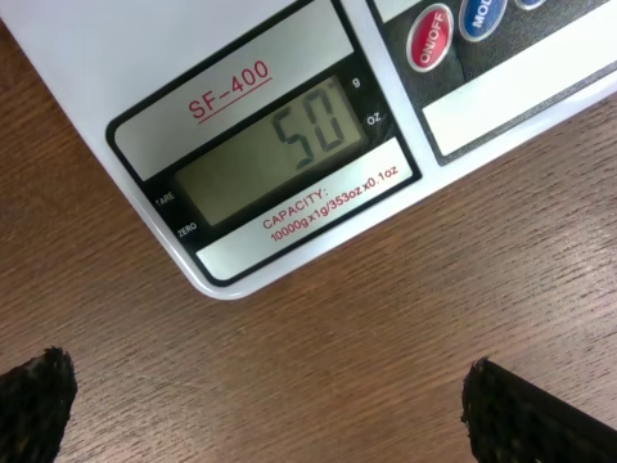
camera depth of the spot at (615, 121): 135 millimeters
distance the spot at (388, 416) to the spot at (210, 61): 134 millimeters
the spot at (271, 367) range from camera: 148 millimeters
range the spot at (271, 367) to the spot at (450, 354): 63 millimeters
